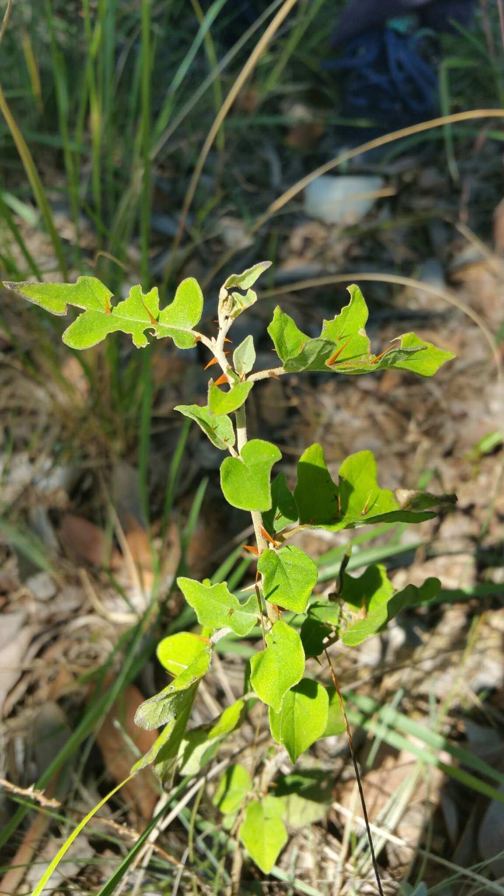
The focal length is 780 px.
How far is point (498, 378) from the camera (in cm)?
57.5
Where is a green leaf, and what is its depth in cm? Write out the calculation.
Location: (349, 345)
Opposite edges: (270, 334), (451, 356)
Apparent size = √((451 - 270)² + (356 - 334)²) = 182 px
True size ≈ 6.0 cm
Distance = focal length · true size / apparent size = 780 · 6.0 / 182 = 25.7 cm
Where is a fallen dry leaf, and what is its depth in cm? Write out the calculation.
Location: (128, 756)
Opposite edges: (121, 694), (141, 826)
Apparent size = √((141 - 121)² + (826 - 694)²) = 134 px
True size ≈ 6.9 cm
Distance = focal length · true size / apparent size = 780 · 6.9 / 134 = 40.2 cm
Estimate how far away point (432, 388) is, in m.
0.579
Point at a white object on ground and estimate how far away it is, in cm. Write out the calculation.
Location: (342, 197)
Opposite edges: (304, 205), (382, 188)
Apparent size = √((382 - 304)² + (205 - 188)²) = 80 px
True size ≈ 7.0 cm
Distance = focal length · true size / apparent size = 780 · 7.0 / 80 = 68.2 cm
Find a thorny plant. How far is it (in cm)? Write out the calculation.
Location: (274, 535)
Opposite edges: (242, 275), (269, 871)
Apparent size = √((269 - 242)² + (871 - 275)²) = 597 px
True size ≈ 20.7 cm
Distance = focal length · true size / apparent size = 780 · 20.7 / 597 = 27.0 cm
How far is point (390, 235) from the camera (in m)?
0.665
